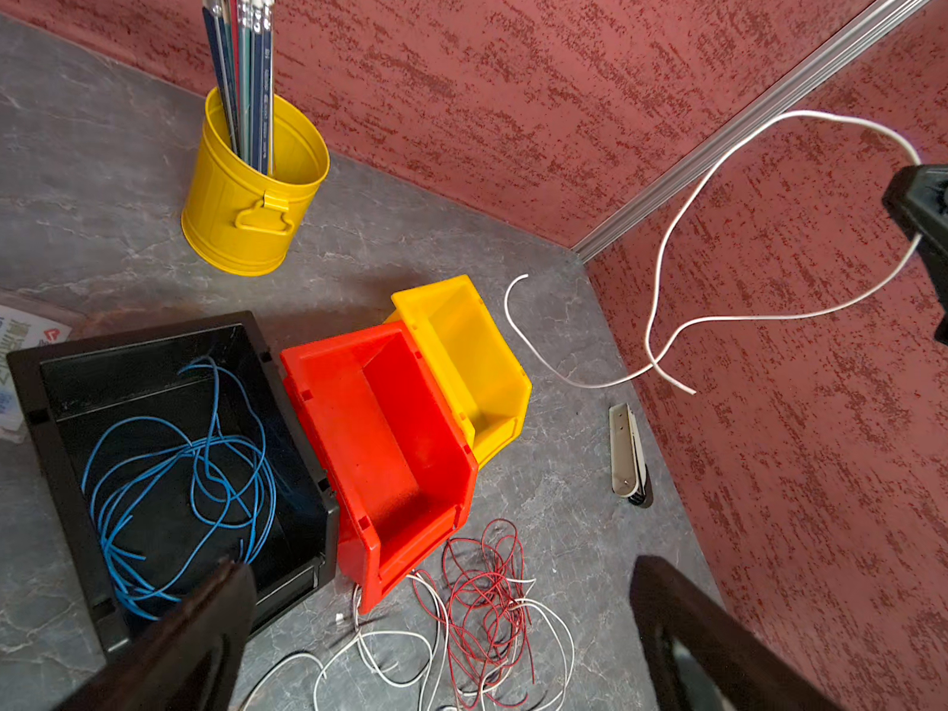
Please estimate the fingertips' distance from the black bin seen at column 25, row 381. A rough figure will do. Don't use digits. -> nine inches
